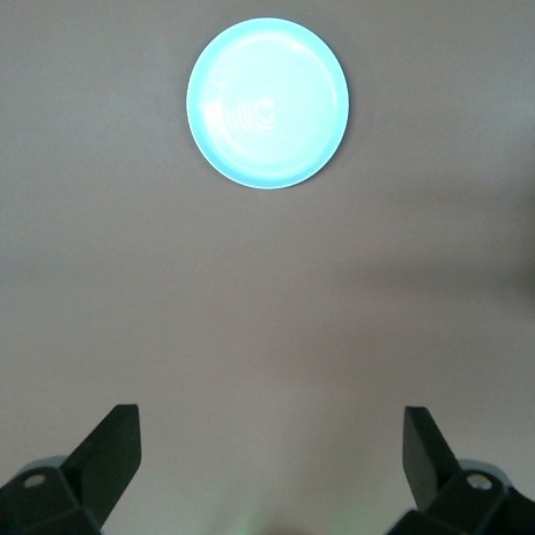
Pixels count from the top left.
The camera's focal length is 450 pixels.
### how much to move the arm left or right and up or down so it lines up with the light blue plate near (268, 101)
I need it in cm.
2.6cm left / 21.8cm up

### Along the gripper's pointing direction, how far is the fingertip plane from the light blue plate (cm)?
37.7cm

